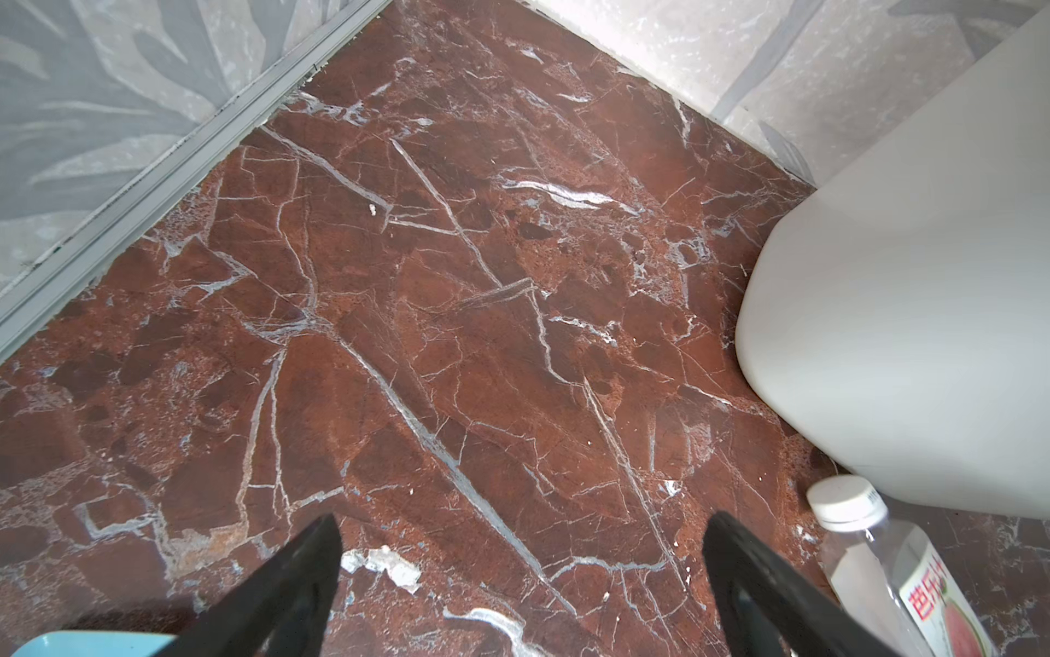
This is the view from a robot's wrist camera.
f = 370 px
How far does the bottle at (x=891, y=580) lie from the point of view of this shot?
227 mm from the camera.
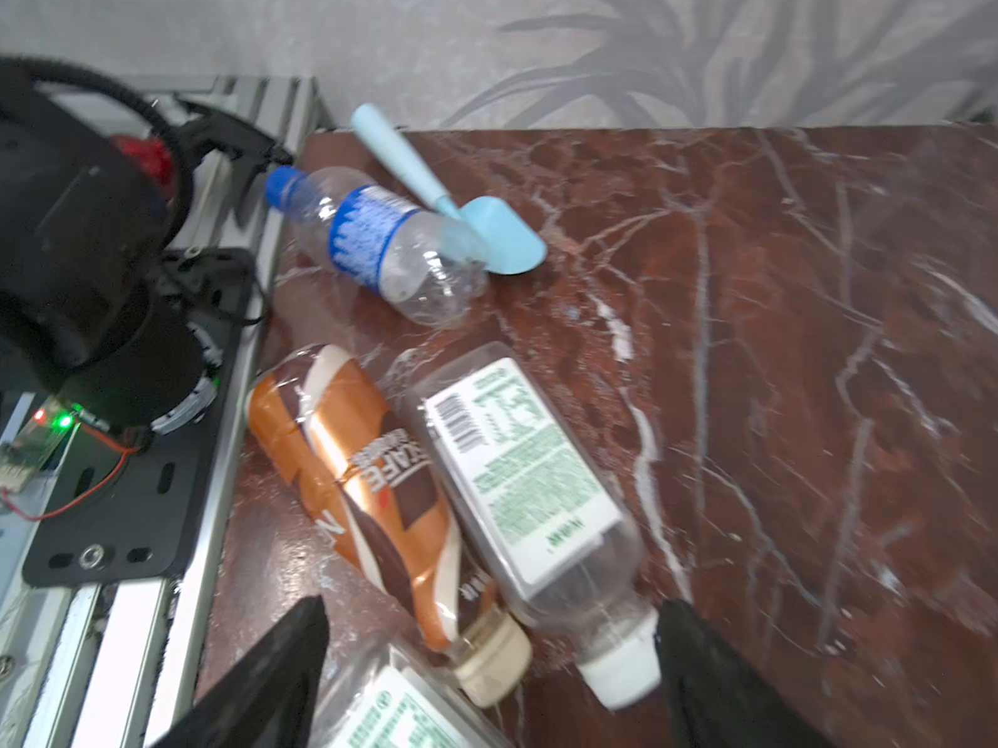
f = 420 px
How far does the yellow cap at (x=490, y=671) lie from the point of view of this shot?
170 mm from the camera.
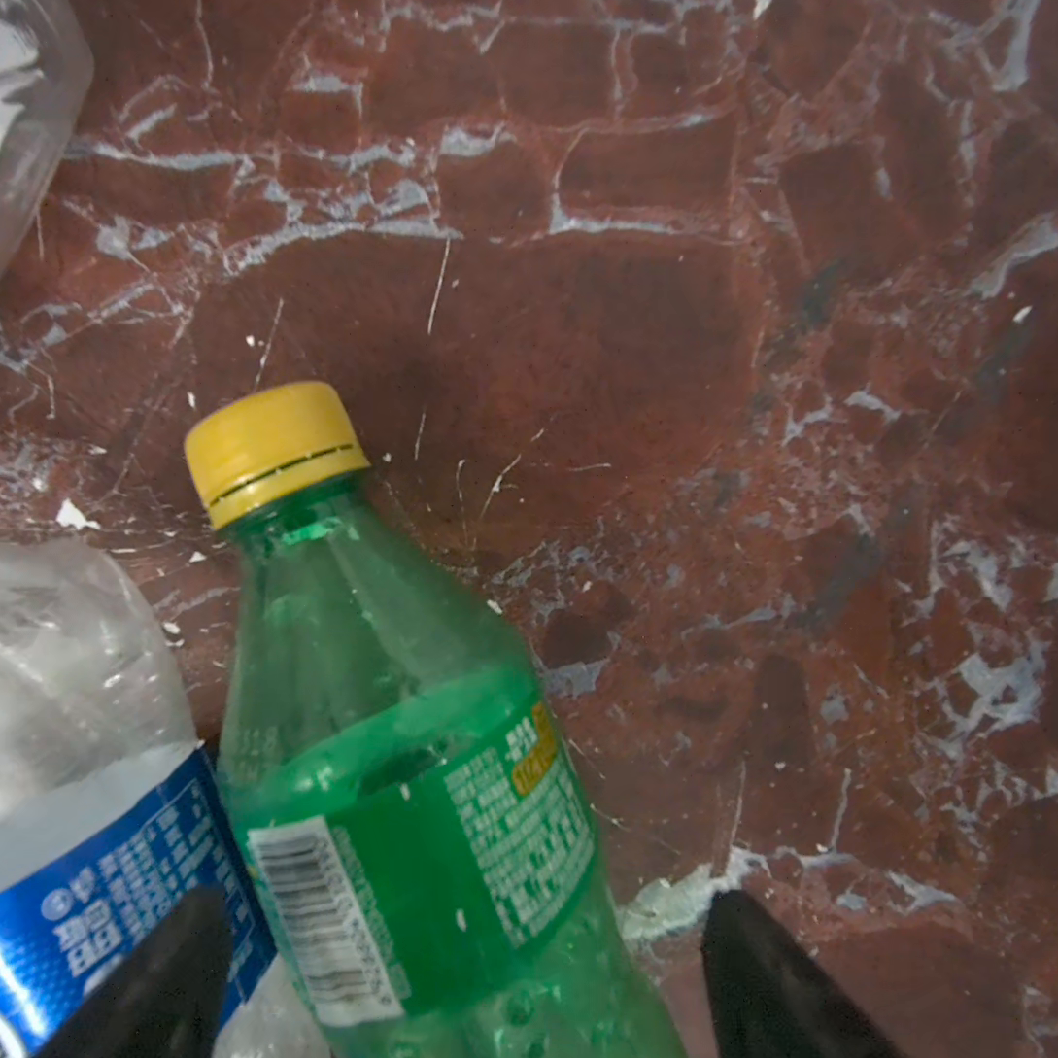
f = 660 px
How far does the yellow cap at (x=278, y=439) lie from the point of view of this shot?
111 mm from the camera.
